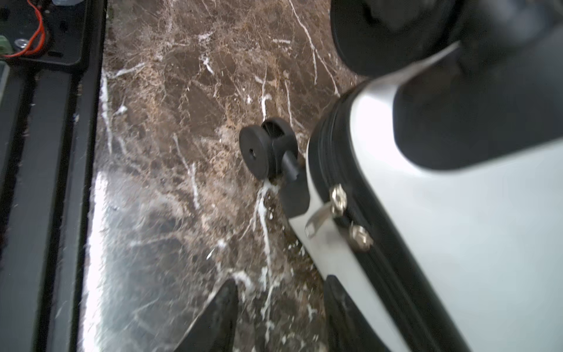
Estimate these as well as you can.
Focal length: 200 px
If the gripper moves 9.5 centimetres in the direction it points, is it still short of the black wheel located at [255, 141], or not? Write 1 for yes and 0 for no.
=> 1
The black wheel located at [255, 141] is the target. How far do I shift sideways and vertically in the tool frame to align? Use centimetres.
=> left 2.8, then up 2.5
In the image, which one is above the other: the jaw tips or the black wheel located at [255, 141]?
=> the black wheel located at [255, 141]
